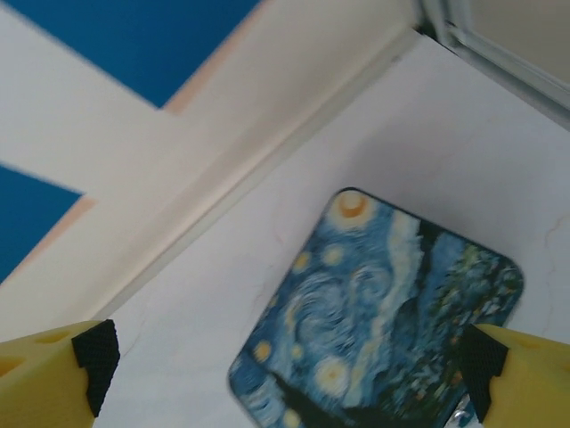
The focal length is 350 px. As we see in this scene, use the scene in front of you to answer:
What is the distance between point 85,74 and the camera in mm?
289

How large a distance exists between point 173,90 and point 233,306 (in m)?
0.224

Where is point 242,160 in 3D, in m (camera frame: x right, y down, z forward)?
(-0.050, -0.066, 0.428)

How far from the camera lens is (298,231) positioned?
1.173ft

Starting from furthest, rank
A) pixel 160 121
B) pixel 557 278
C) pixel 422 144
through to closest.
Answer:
1. pixel 160 121
2. pixel 422 144
3. pixel 557 278

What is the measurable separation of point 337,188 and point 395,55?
16.0 centimetres

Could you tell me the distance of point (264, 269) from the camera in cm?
36.5

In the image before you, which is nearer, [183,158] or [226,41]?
[226,41]

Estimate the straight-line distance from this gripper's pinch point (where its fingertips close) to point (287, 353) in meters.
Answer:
0.152

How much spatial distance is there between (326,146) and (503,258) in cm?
22.3

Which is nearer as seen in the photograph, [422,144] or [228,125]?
[422,144]

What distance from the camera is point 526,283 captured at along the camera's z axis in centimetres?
23.9

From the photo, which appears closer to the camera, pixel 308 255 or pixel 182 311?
pixel 308 255

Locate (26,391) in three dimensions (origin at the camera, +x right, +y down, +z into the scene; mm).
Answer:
(-47, 33, 64)

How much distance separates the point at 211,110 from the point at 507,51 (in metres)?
0.280

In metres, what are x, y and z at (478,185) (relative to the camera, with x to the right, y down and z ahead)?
(0.156, -0.022, 0.278)

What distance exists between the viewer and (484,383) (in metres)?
0.084

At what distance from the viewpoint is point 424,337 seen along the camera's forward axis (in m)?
0.194

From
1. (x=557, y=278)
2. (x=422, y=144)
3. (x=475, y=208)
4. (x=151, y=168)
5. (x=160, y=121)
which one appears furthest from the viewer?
(x=151, y=168)

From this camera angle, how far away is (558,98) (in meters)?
0.270

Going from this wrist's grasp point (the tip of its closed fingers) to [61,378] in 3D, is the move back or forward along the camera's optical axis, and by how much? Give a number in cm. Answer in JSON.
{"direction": "back", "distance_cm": 2.1}

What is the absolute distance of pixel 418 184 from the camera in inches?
12.03

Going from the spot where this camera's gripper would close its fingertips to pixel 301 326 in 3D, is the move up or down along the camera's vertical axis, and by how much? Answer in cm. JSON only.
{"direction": "down", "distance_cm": 4.2}

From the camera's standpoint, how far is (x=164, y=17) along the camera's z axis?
283 mm

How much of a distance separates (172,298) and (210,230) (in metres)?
0.095

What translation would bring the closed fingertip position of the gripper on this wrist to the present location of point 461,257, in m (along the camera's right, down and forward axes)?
(0.100, -0.009, 0.103)

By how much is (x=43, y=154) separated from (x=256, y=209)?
0.214m
